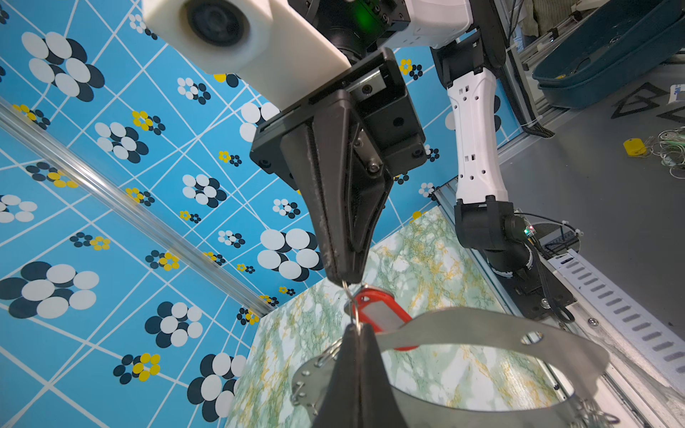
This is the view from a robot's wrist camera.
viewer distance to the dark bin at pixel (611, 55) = 49.6 cm
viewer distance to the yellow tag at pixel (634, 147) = 42.0 cm
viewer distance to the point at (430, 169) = 68.4 cm
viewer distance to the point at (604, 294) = 31.8 cm
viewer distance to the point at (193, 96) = 57.4 cm
